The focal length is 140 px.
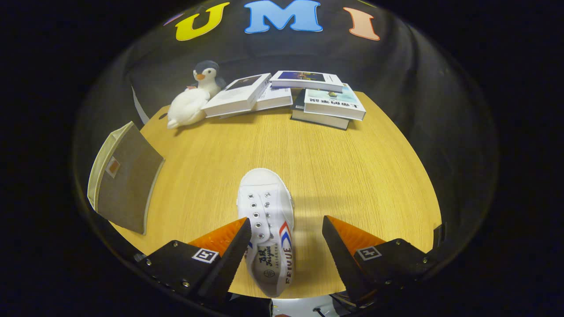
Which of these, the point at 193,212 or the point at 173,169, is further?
the point at 173,169

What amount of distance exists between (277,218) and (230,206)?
4.38 inches

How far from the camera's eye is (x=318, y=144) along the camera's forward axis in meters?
0.34

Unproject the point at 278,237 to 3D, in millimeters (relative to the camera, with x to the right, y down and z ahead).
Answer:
(-9, 112, 169)

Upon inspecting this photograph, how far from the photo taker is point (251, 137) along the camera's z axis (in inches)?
14.11

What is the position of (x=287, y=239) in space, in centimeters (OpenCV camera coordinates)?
(0.3, 11.6, 16.9)

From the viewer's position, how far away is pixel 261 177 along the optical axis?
234 millimetres

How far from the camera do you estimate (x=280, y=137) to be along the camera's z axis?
35.4 centimetres

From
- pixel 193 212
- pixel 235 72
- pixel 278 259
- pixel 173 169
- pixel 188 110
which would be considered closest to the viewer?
pixel 278 259

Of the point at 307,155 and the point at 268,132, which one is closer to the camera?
the point at 307,155

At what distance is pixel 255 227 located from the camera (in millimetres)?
179

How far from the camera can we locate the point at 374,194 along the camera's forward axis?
0.826 feet

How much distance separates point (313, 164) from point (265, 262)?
0.23 meters

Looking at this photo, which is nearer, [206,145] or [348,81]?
[206,145]

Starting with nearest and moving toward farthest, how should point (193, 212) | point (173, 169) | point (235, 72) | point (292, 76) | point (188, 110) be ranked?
1. point (193, 212)
2. point (173, 169)
3. point (188, 110)
4. point (292, 76)
5. point (235, 72)

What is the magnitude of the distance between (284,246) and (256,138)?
28.6 cm

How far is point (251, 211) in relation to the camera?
0.641 ft

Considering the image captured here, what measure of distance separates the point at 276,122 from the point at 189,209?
336mm

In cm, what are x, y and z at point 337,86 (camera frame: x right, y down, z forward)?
(16.4, -28.2, 37.5)

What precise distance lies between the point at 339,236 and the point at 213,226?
229 millimetres

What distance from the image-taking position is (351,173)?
0.937 feet

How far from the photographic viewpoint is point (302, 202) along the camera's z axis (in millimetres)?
253

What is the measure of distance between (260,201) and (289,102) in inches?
13.09
